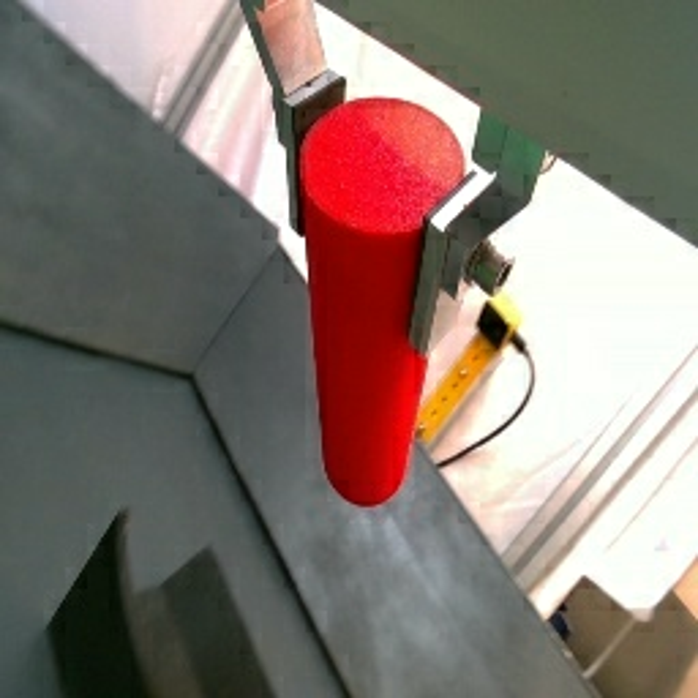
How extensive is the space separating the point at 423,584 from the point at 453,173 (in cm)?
39.6

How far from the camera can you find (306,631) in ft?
1.345

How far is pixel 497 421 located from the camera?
1.937 feet

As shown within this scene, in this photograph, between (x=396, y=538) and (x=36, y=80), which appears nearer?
(x=36, y=80)

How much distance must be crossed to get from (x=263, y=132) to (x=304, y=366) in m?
0.478

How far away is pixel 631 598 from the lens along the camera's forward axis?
0.437 metres

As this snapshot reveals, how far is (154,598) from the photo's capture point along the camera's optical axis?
0.984ft

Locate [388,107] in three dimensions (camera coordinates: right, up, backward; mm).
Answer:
(15, 59, -138)

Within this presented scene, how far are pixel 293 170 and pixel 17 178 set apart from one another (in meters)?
0.344

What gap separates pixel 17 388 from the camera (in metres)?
0.331

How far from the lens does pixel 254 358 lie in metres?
0.559

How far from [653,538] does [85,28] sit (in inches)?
43.78

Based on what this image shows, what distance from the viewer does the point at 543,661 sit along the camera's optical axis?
0.426 meters

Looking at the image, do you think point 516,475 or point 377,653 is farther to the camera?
point 516,475

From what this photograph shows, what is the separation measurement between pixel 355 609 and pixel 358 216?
37.8 centimetres

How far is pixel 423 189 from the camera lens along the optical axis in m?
0.120

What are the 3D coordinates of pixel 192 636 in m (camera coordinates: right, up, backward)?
(-0.104, -0.150, -0.297)

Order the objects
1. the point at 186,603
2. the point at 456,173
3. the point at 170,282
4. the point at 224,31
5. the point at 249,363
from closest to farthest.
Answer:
the point at 456,173, the point at 186,603, the point at 170,282, the point at 249,363, the point at 224,31

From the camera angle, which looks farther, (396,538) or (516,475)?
(516,475)

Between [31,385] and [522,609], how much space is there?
49.2 cm

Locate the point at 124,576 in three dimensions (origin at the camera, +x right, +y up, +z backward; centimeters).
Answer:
(-11.6, -9.0, -22.6)

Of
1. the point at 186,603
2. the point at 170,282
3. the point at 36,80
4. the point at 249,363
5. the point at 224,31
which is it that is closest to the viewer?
the point at 186,603

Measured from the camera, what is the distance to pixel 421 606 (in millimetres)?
434
